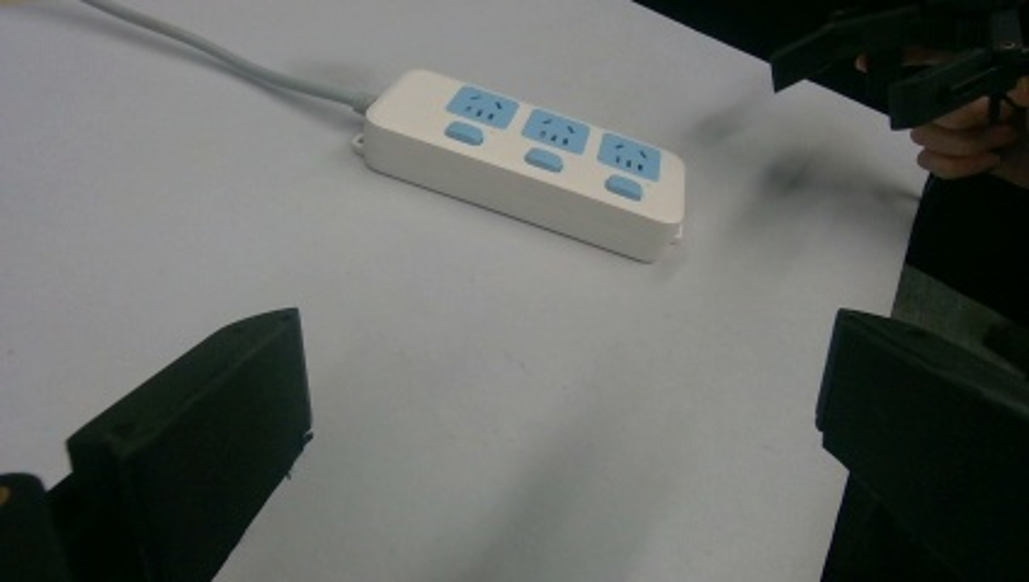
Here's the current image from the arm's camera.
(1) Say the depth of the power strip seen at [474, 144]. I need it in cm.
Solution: 26.1 cm
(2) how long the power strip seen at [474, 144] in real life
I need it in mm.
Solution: 165 mm
